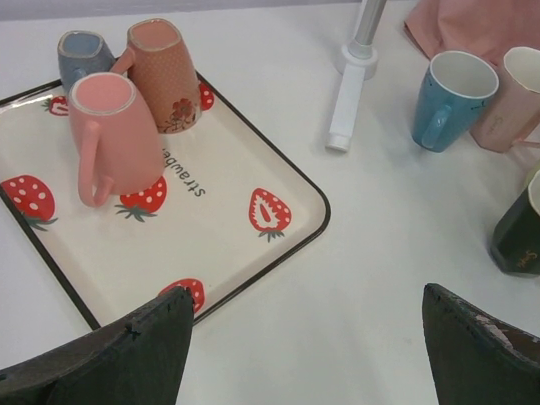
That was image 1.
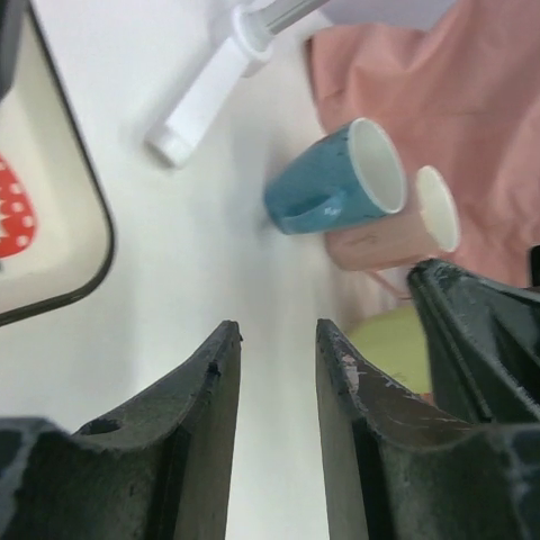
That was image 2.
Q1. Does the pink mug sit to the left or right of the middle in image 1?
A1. left

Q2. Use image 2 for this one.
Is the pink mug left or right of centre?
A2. right

